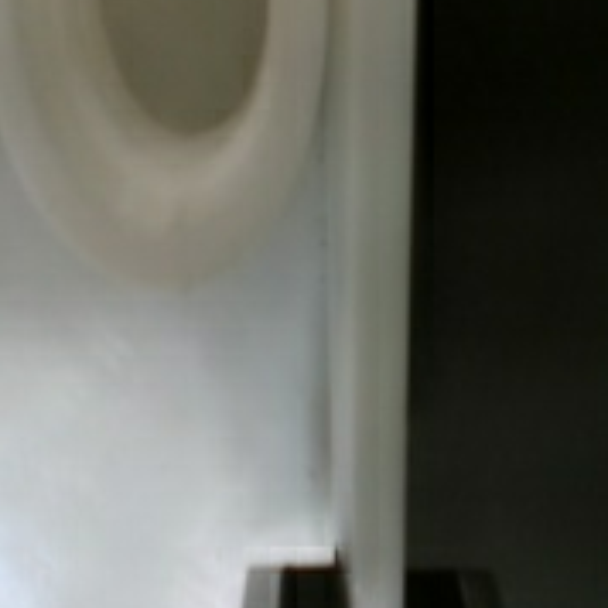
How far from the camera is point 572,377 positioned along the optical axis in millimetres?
101

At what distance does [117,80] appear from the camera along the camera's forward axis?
9.4cm

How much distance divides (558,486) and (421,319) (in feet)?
0.116

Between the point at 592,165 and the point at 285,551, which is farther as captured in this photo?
the point at 285,551

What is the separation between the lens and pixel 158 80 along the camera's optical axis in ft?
0.311

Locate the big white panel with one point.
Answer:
[114, 391]

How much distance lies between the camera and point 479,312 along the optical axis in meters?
0.096

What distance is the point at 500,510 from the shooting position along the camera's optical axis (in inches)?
4.14

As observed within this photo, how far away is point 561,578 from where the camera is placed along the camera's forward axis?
0.110 metres

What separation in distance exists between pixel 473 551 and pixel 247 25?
7.1 centimetres

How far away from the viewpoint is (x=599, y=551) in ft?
0.361

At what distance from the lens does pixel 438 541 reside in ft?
0.346

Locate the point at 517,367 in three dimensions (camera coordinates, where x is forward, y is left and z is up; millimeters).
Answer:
(99, -40, -7)

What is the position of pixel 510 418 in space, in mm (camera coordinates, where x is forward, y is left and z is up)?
(101, -39, -12)
